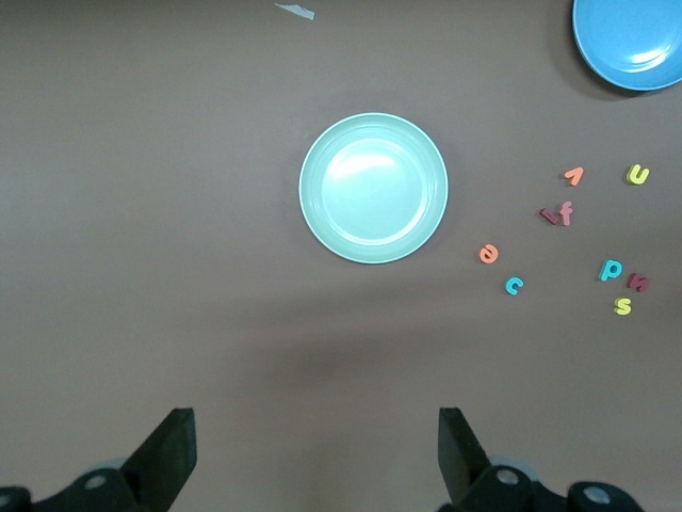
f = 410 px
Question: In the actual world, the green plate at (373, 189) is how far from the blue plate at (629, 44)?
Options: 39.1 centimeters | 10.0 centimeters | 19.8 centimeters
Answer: 39.1 centimeters

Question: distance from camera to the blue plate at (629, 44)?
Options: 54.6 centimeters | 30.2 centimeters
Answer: 54.6 centimeters

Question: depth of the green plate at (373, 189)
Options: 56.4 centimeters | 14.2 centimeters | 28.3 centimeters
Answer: 56.4 centimeters

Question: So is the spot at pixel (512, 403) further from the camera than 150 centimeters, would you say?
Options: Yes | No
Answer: No

